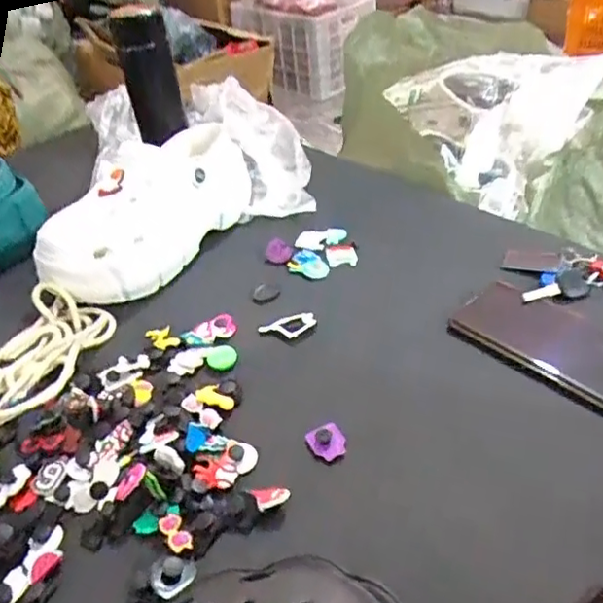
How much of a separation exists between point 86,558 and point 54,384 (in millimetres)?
167

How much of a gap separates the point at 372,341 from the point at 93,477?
0.24 metres

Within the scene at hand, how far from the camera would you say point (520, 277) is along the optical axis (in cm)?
54.4

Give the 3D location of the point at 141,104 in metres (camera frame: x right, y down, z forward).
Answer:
(-0.200, -0.246, 0.756)

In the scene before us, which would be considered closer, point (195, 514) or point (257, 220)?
point (195, 514)

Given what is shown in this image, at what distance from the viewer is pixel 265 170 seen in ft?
2.39

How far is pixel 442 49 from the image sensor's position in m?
1.00

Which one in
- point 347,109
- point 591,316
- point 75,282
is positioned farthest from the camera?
point 347,109

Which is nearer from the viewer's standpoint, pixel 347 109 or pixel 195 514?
pixel 195 514

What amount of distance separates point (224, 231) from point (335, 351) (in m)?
0.22

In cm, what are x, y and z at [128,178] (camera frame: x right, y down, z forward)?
(-16.1, -11.5, 56.4)

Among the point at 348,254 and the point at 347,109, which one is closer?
the point at 348,254

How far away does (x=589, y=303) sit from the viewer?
508mm

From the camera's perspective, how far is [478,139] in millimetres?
708

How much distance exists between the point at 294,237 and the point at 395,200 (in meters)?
0.12

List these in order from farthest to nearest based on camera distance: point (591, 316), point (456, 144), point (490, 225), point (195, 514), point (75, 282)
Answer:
point (456, 144) > point (490, 225) > point (75, 282) > point (591, 316) > point (195, 514)

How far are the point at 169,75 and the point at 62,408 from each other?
0.43 metres

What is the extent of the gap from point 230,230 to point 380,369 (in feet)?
0.85

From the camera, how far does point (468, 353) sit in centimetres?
47.9

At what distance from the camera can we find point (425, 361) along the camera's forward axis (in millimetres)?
489

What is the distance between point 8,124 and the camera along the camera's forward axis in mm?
916

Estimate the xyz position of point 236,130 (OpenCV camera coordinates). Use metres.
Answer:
(-0.083, -0.219, 0.777)

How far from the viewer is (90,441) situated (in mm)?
448
